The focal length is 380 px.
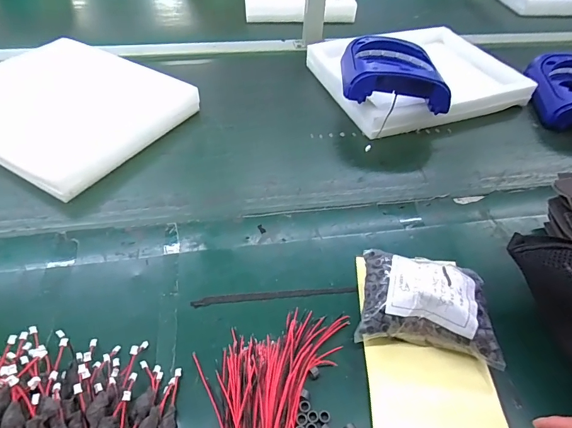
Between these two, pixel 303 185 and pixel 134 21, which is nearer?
pixel 303 185

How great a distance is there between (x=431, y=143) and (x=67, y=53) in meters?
0.680

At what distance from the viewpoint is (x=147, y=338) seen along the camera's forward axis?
0.382 meters

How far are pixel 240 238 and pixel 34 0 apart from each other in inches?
44.20

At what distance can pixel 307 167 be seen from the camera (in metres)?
0.594

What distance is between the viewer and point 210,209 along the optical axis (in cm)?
52.0

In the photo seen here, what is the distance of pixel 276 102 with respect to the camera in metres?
0.840

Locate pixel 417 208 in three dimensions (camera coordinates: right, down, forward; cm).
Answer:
(18.3, -0.8, 52.4)

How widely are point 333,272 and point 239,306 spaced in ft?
0.383

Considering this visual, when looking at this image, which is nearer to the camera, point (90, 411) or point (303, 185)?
point (90, 411)

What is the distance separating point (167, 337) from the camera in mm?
384

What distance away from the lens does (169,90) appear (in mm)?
651

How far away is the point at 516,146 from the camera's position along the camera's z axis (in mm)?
624

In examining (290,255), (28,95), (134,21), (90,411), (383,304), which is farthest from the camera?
(134,21)

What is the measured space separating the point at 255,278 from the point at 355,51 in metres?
0.459

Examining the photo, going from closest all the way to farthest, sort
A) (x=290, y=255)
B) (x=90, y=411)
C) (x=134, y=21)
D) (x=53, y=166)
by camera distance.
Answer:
(x=90, y=411) → (x=290, y=255) → (x=53, y=166) → (x=134, y=21)

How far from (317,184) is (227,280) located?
0.682ft

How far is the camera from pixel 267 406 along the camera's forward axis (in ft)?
1.089

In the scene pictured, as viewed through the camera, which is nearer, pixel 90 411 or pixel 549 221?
pixel 90 411

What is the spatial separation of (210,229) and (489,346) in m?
0.334

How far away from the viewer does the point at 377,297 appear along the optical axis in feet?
1.246

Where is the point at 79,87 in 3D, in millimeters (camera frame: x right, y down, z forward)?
(-368, -226, 670)

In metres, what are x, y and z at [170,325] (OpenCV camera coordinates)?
(-0.121, 0.117, 0.394)
